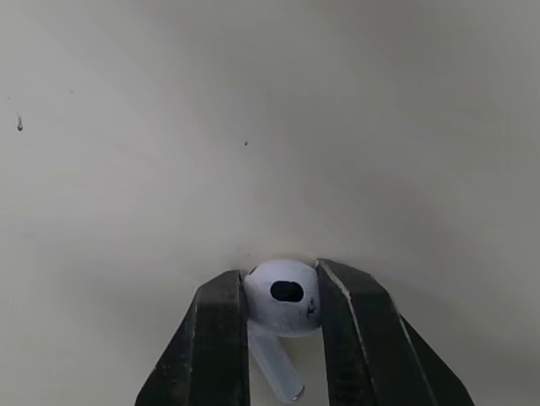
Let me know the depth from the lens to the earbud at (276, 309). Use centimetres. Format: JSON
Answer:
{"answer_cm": 9.8}
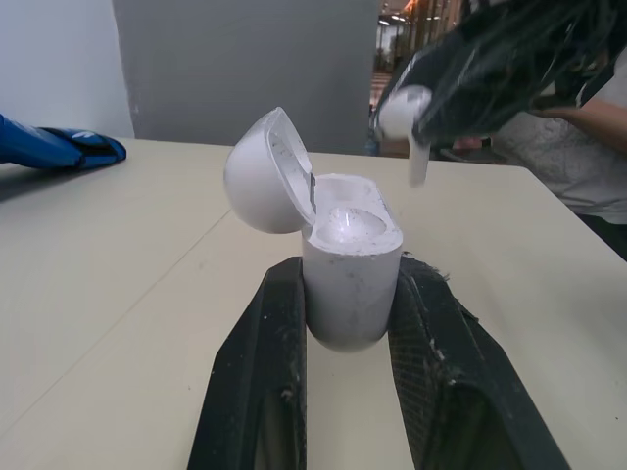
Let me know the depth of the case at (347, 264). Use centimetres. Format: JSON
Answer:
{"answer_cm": 7.2}
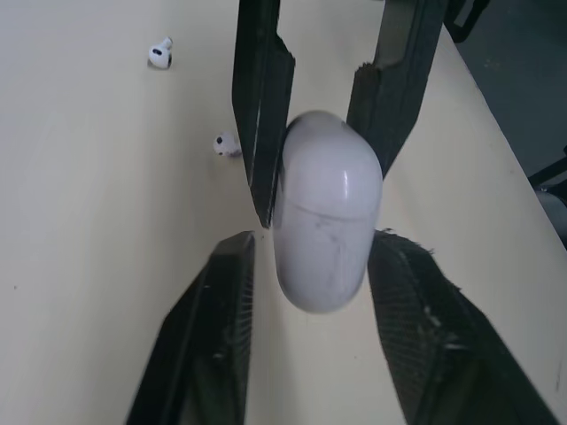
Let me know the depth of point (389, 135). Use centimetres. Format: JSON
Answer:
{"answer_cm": 9.1}
